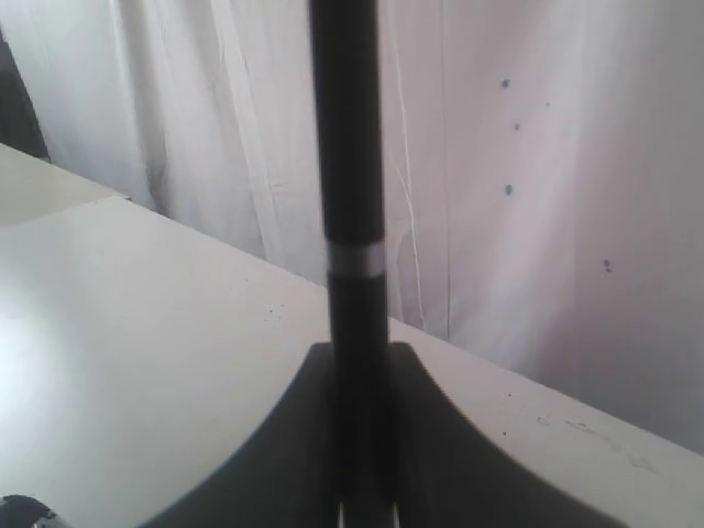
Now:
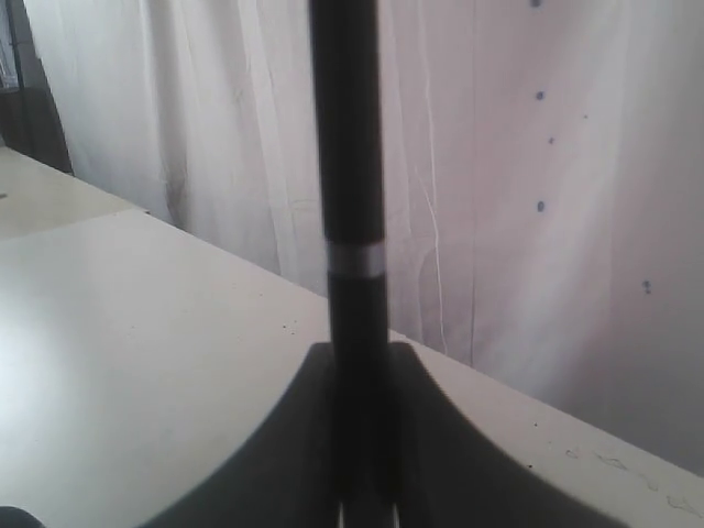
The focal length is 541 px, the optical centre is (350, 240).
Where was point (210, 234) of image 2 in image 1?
[193, 219]
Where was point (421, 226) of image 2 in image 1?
[398, 209]
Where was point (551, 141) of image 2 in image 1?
[517, 127]
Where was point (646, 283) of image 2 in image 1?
[606, 262]
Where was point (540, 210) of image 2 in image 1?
[508, 194]
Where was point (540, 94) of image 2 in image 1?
[505, 82]
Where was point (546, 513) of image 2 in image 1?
on the gripper
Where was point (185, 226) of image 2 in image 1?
[167, 209]
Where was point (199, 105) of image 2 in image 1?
[175, 91]
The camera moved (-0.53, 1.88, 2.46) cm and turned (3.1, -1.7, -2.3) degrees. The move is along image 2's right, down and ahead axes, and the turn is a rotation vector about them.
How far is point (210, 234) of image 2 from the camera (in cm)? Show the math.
Same point in image 1: (193, 219)
Lens distortion: small
With the camera's turn undone = (193, 219) rotated by (-3.1, 1.7, 2.3) degrees = (211, 242)
Disparity in y = 242 - 234 = 8 px, too small to triangulate
Estimated depth ≈ 121.3 cm
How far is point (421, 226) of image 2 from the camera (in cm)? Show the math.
Same point in image 1: (398, 209)
Lens distortion: small
With the camera's turn undone = (398, 209) rotated by (-3.1, 1.7, 2.3) degrees = (415, 241)
Disparity in y = 241 - 226 = 15 px
Pixels from centre = 241 - 240 = 1 px
Depth = (focal length × move down - pixels from centre × move ahead) / disparity = (541 × 1.88 - 1 × 2.46) / 15 = (1017.08 - 2.46) / 15 = 1014.62 / 15 = 67.6 cm
